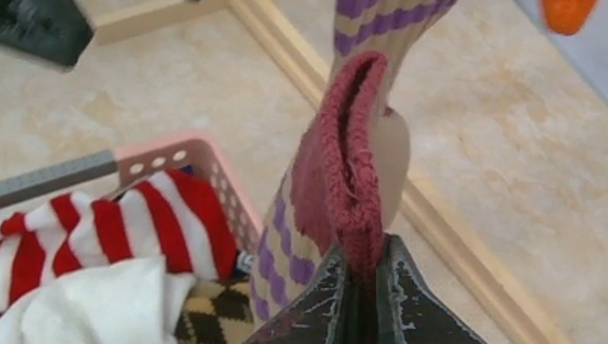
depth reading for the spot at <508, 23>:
0.70m
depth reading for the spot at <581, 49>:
0.69m
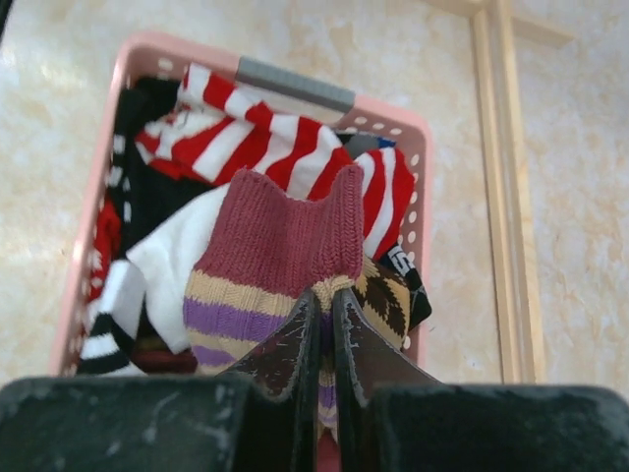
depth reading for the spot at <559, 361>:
0.43m
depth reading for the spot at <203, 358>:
0.16m
